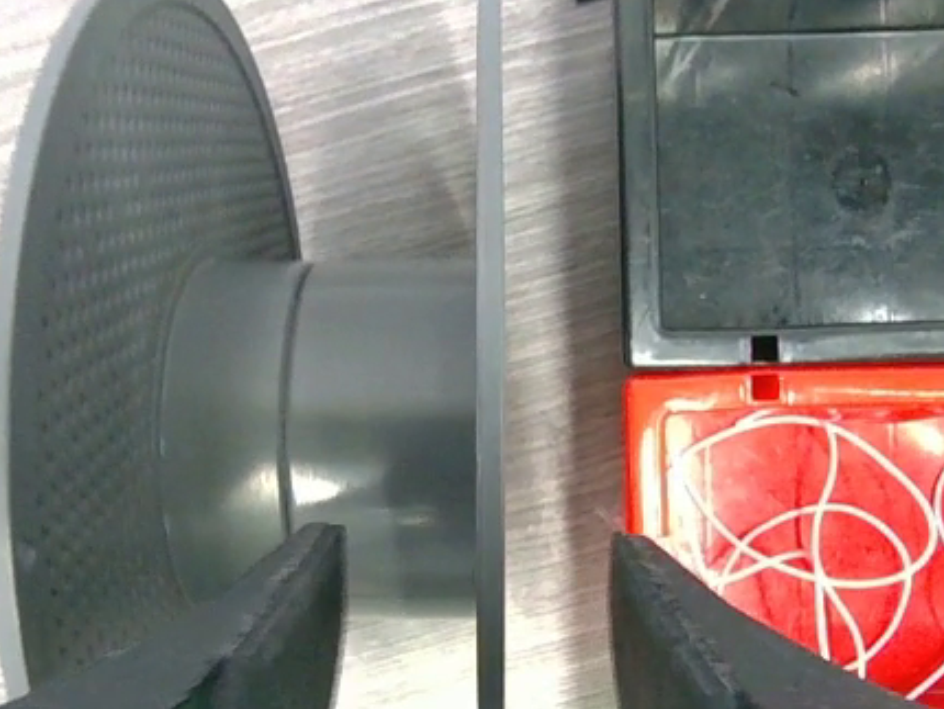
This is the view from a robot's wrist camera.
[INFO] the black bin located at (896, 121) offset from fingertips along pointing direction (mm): 194
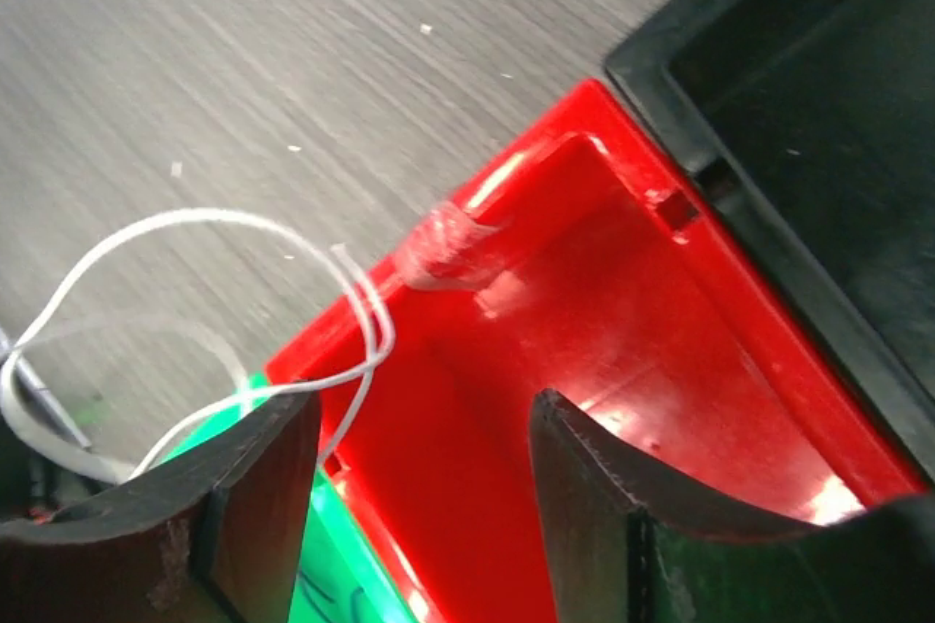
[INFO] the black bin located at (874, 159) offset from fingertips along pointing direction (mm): 64
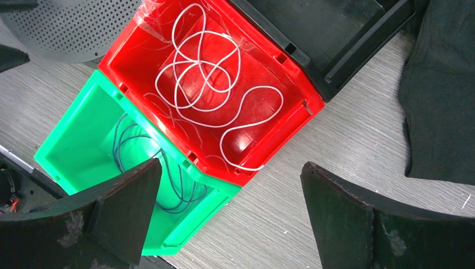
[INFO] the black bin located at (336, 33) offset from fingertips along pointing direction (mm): 160
